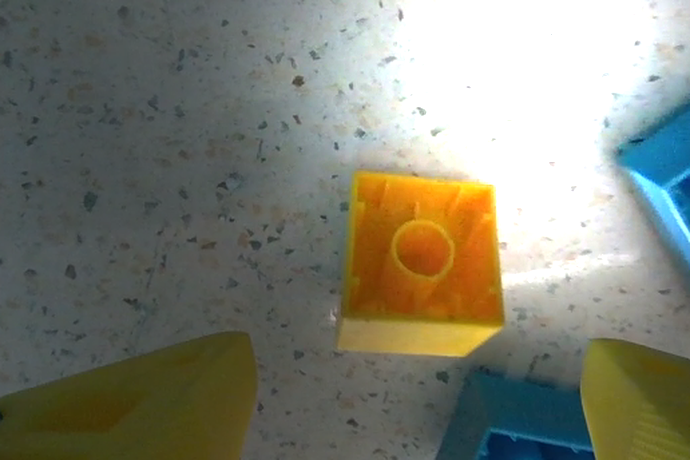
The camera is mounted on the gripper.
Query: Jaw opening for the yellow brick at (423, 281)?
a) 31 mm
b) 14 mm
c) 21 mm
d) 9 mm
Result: a
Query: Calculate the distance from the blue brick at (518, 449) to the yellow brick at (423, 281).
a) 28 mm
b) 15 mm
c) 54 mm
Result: c
